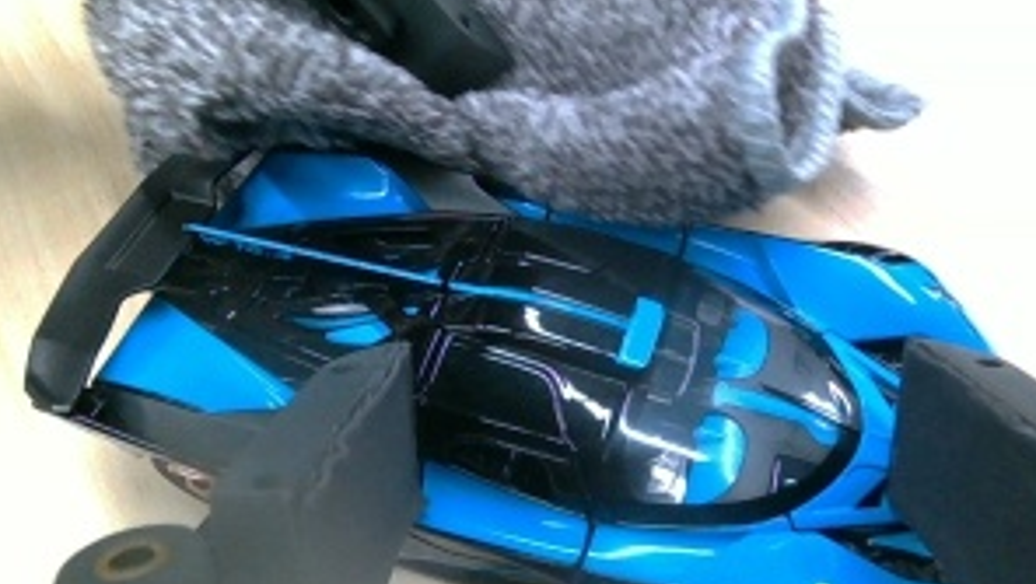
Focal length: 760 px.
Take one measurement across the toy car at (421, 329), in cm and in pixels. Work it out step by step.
Actual size ≈ 12.5 cm
Endpoints: (113, 224), (884, 489)
Size in the image = sqrt((884 - 113)^2 + (489 - 224)^2) = 815 px
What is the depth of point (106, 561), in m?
0.060
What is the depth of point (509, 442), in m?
0.102
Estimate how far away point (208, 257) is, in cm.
12.3
